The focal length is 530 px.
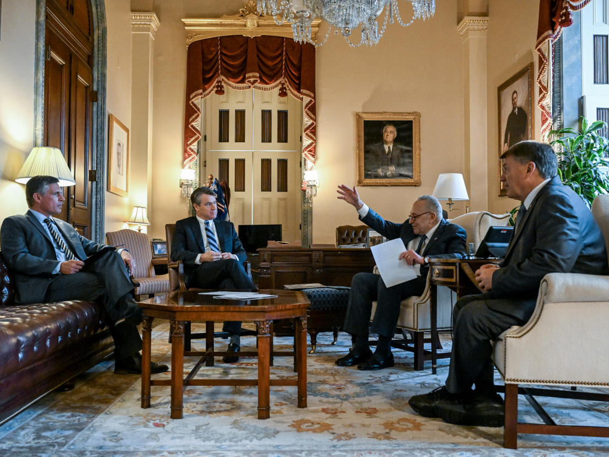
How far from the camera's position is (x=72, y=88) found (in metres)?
5.56

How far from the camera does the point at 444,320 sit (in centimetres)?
345

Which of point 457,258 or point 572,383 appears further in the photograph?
point 457,258

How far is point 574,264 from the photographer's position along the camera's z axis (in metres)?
2.22

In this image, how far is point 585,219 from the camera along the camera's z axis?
2.20 meters

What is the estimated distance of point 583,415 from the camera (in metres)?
2.44

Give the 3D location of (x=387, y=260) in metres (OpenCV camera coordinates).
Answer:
(0.54, 0.21, 3.43)

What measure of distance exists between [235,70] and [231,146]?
4.50 feet

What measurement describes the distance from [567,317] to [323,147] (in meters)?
6.38

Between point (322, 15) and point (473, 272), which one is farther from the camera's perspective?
point (322, 15)

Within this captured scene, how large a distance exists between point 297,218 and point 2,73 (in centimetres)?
534

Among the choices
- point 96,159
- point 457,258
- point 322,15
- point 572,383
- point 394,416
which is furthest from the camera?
point 96,159

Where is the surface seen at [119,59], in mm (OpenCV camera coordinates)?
(-2491, -2276, 7094)

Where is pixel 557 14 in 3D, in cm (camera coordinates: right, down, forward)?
(260, -220, 547)

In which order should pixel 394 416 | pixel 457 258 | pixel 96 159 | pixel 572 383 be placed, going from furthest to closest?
pixel 96 159, pixel 457 258, pixel 394 416, pixel 572 383

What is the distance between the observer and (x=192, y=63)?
7.99 m

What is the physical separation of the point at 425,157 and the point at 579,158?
132 inches

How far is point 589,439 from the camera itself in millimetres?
2122

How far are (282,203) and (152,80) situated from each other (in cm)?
280

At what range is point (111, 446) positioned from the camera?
1978mm

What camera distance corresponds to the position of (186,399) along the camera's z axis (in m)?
2.68

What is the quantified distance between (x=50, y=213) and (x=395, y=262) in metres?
2.26

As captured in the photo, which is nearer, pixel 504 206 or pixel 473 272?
pixel 473 272
